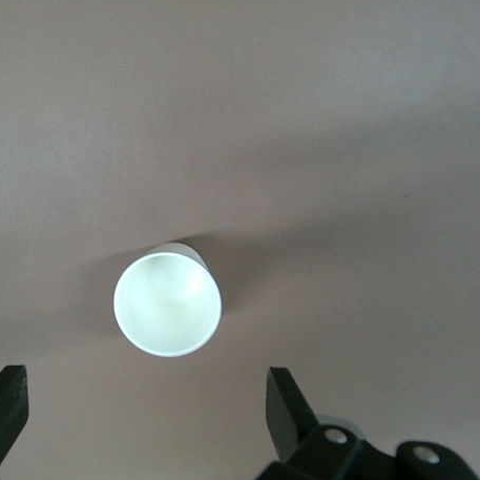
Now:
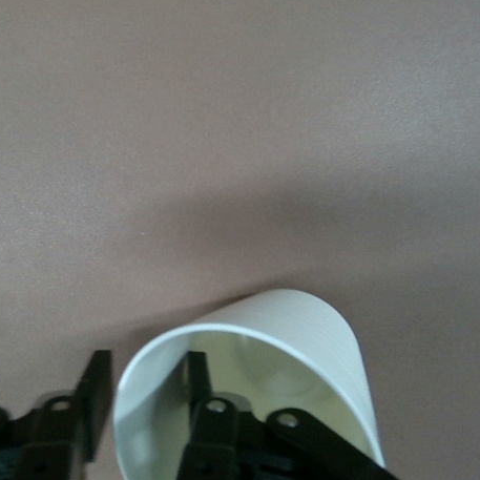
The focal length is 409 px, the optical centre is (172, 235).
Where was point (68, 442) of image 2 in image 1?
on the gripper
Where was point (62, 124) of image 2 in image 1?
[51, 164]
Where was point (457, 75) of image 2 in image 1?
[262, 148]
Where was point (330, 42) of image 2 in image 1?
[195, 126]
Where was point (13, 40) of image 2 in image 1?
[24, 116]
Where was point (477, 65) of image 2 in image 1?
[272, 143]
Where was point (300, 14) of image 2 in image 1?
[180, 110]
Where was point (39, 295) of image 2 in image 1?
[40, 254]
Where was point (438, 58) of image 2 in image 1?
[253, 138]
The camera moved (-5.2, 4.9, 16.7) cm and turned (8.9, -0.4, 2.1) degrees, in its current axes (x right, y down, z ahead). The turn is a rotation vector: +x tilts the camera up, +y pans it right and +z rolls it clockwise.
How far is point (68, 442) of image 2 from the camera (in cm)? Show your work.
Same point in image 1: it moves with the camera, so can't triangulate
Depth by eye ≈ 9.8 cm
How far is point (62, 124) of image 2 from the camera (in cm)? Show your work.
Same point in image 1: (51, 164)
Lens distortion: small
With the camera's turn undone = (51, 164) rotated by (-8.9, 0.4, -2.1) degrees = (54, 233)
Shift in y = 233 − 124 = 109 px
Pixels from centre = 233 − 235 = -2 px
Depth = (focal length × move down − pixels from centre × move ahead) ÷ shift = (409 × 4.9 − (-2) × 16.7) ÷ 109 = (2004.1 − (-33.4)) ÷ 109 = 2037.5 ÷ 109 = 18.7 cm
